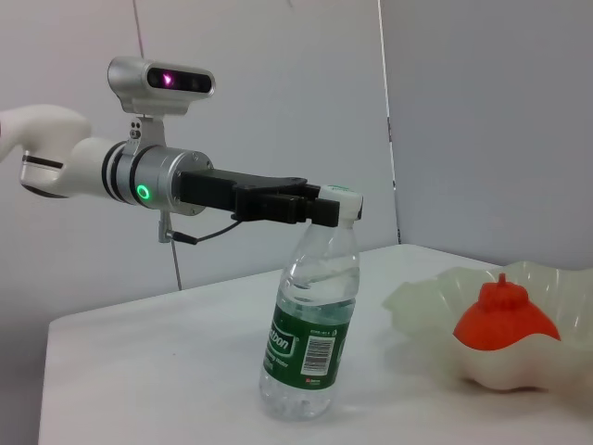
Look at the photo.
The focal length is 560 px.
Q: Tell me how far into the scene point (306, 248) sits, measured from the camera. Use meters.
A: 0.411 m.
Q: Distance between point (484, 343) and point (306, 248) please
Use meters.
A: ~0.160 m
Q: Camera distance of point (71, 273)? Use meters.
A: The depth is 0.806 m.
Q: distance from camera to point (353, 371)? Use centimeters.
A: Its depth is about 51.2 cm.
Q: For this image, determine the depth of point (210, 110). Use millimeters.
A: About 859 mm.
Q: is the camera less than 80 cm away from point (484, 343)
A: yes
